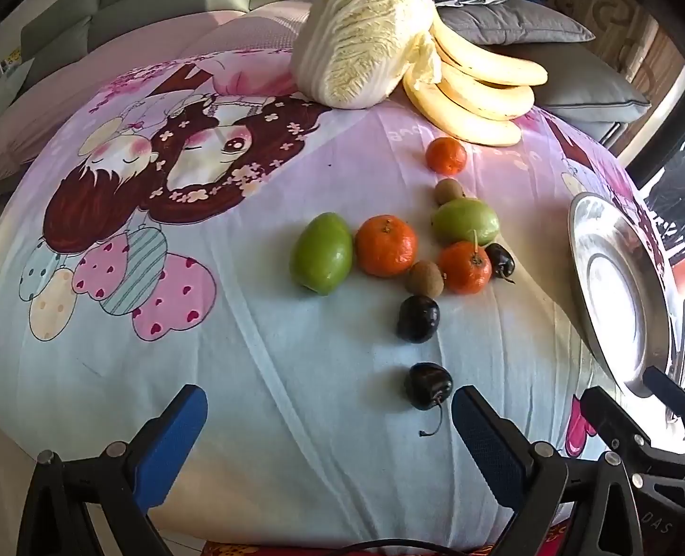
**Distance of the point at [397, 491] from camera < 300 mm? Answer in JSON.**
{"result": true}

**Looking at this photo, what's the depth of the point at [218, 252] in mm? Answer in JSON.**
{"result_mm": 189}

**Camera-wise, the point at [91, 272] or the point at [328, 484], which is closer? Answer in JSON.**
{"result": "point at [328, 484]"}

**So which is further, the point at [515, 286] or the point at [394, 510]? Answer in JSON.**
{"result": "point at [515, 286]"}

